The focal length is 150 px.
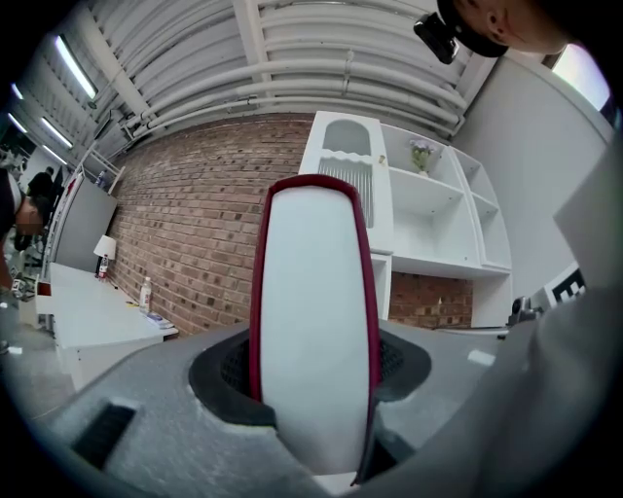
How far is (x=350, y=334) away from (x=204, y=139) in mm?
1757

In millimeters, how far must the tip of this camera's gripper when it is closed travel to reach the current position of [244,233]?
726

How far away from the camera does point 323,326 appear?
0.219 feet

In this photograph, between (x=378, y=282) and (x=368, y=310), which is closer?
(x=368, y=310)

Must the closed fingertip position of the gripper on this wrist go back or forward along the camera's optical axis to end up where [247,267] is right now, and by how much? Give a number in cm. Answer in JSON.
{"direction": "forward", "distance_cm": 56.8}

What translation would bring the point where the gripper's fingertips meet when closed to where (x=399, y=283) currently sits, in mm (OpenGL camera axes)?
(419, -128, -533)

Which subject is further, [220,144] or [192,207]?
[220,144]

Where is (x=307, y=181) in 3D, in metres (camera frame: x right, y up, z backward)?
(-0.003, 0.045, -0.097)

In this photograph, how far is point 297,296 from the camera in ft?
0.238

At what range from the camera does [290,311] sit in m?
0.070

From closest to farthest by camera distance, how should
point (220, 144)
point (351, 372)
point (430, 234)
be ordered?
point (351, 372) < point (430, 234) < point (220, 144)

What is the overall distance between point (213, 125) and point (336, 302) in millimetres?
1924

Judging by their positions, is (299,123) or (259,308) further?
(299,123)

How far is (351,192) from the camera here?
0.313ft

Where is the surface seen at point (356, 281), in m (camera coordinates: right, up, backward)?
(0.024, -0.019, -0.075)

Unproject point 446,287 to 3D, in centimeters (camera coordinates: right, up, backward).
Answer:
(74.1, -22.7, -62.8)

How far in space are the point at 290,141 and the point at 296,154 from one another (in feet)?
0.535

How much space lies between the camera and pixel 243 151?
923 mm

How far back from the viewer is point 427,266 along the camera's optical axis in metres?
0.438

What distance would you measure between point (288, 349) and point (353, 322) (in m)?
0.035

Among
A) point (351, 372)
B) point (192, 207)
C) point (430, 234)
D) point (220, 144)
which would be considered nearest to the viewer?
point (351, 372)

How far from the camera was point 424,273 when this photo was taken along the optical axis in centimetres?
55.8

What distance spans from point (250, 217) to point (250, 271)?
0.971ft

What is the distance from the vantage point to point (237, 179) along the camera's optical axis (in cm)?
84.2

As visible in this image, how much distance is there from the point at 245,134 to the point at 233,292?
1.218 metres

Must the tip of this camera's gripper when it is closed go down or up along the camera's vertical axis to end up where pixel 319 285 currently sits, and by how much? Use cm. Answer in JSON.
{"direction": "up", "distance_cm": 3.3}

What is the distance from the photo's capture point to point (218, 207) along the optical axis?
786 mm
